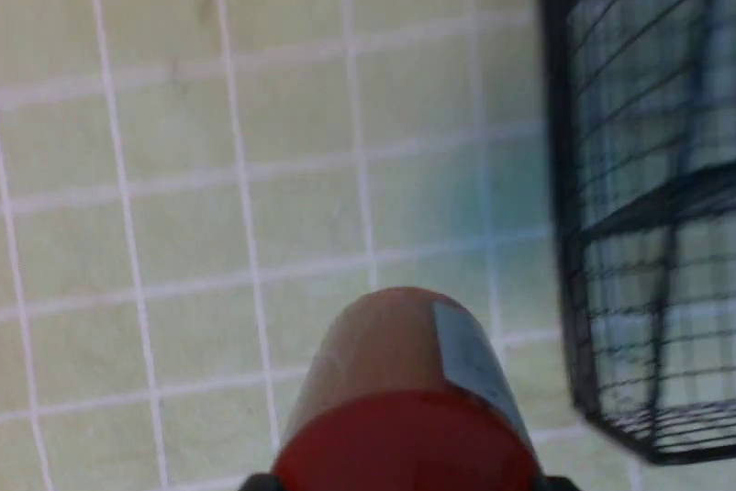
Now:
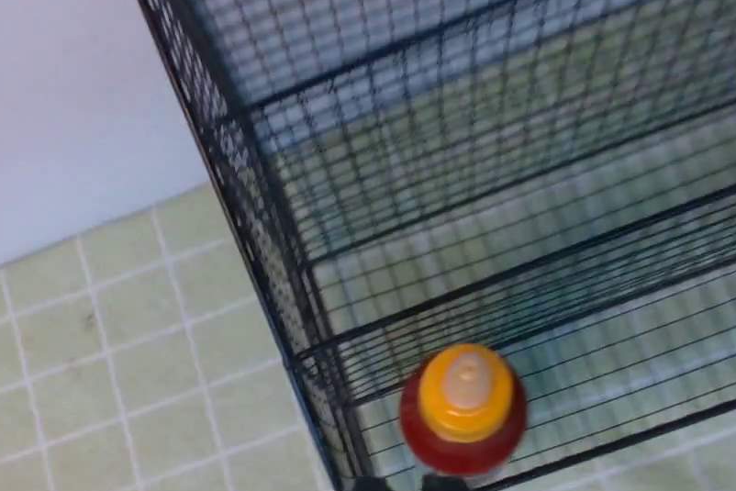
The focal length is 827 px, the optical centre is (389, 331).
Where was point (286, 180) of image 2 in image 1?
out of view
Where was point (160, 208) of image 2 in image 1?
out of view
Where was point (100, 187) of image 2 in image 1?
out of view
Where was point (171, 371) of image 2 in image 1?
[318, 121]
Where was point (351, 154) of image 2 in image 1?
out of view
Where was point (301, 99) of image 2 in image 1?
out of view
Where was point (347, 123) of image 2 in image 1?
out of view
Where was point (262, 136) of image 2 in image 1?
out of view
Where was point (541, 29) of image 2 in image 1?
out of view
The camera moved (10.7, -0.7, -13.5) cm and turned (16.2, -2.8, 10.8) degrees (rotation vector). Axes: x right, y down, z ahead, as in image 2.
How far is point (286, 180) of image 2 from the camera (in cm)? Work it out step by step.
Match in image 1: out of view, so can't triangulate
Depth ≈ 48.8 cm
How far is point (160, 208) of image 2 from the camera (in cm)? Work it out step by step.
Match in image 1: out of view, so can't triangulate
Depth ≈ 50.0 cm
